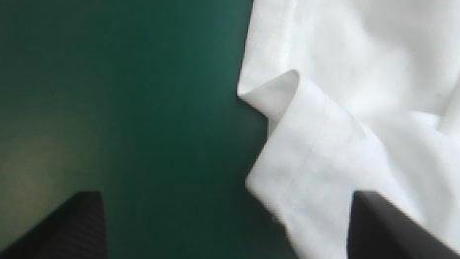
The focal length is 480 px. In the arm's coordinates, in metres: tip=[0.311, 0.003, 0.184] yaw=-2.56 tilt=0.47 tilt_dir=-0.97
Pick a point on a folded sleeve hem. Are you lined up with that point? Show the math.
Folded sleeve hem: pixel (308, 141)
Going straight down, the gripper lands at: (232, 189)
Gap right in the image ≈ 0.032 m
Gap up in the image ≈ 0.021 m
Image right, in the arm's axes = (cos(yaw), sin(yaw)) = (cos(-2.56), sin(-2.56)) = (-0.836, -0.549)
Image up, in the arm's axes = (-sin(yaw), cos(yaw)) = (0.549, -0.836)
Move = gap right · image right + gap up · image up = 0.032 · (-0.836, -0.549) + 0.021 · (0.549, -0.836) = (-0.015, -0.035) m
Target = tip + move = (0.311, 0.003) + (-0.015, -0.035) = (0.296, -0.032) m
Length of the move = √((-0.015)² + (-0.035)²) = 0.038 m
Lined up (within 0.02 m)? 0.038 ≥ 0.02, so no
